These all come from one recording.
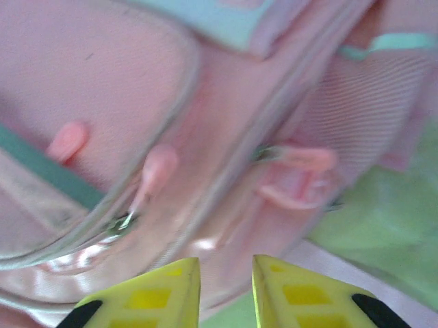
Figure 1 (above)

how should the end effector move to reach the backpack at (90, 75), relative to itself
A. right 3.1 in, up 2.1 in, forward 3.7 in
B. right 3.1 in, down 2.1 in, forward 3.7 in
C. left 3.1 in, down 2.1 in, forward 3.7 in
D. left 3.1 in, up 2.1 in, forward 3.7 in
D
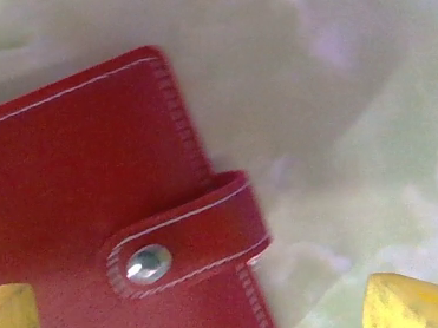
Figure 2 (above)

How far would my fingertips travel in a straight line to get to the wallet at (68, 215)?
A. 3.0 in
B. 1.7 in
B
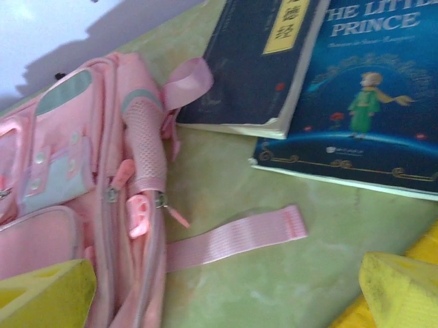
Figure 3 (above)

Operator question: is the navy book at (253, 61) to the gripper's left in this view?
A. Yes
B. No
B
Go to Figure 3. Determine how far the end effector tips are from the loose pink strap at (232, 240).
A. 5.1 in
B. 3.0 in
A
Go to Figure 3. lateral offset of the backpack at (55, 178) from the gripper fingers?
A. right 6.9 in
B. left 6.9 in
B
